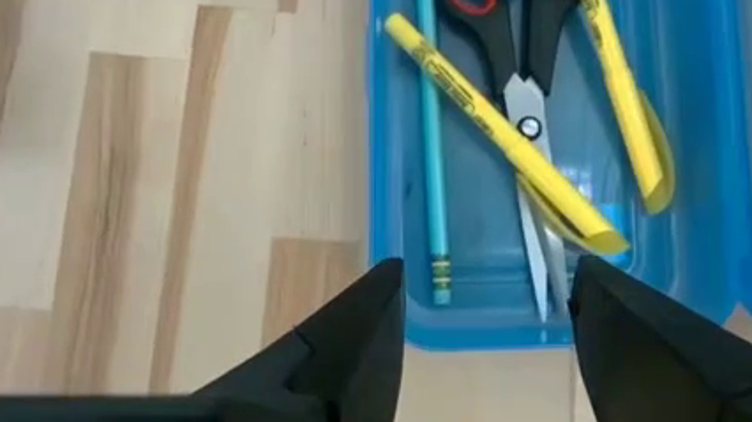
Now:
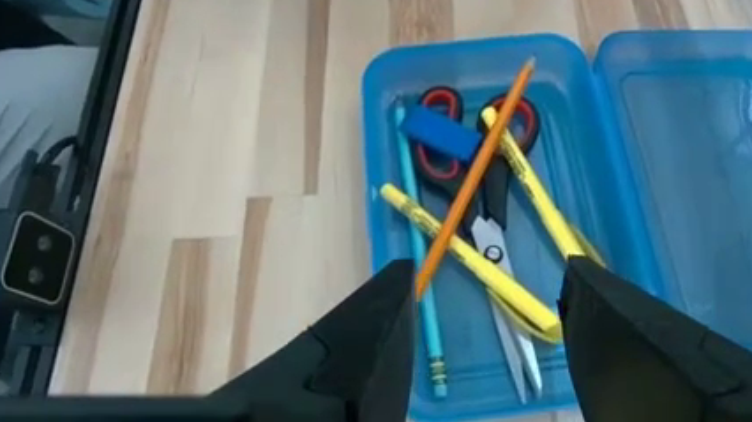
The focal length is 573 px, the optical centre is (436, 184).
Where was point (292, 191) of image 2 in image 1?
[261, 4]
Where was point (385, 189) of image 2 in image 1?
[392, 22]
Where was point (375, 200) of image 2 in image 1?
[377, 34]
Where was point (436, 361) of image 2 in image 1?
[440, 260]
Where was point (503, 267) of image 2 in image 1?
[541, 146]
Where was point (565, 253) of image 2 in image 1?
[625, 132]
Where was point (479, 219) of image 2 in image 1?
[515, 78]
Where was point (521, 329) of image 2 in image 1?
[553, 227]
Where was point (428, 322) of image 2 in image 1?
[433, 205]
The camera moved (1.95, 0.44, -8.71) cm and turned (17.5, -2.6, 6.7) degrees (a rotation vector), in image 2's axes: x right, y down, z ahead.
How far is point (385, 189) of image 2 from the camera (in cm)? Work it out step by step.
Match in image 1: (392, 22)
Lens distortion: small
Corrected for the turn = (392, 22) rotated by (-17.5, 2.6, -6.7) degrees = (412, 205)
Parallax in x = 412 - 385 = 27 px
Pixels from centre = 412 - 436 = -24 px
Depth = (focal length × move right - pixels from centre × move ahead) / parallax = (573 × 1.95 - (-24) × (-8.71)) / 27 = (1117.35 - 209.04) / 27 = 908.31 / 27 = 33.6 cm
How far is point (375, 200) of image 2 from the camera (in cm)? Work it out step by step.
Match in image 1: (377, 34)
Lens distortion: small
Corrected for the turn = (377, 34) rotated by (-17.5, 2.6, -6.7) degrees = (398, 218)
Parallax in x = 398 - 375 = 23 px
Pixels from centre = 398 - 436 = -38 px
Depth = (focal length × move right - pixels from centre × move ahead) / parallax = (573 × 1.95 - (-38) × (-8.71)) / 23 = (1117.35 - 330.98) / 23 = 786.37 / 23 = 34.2 cm
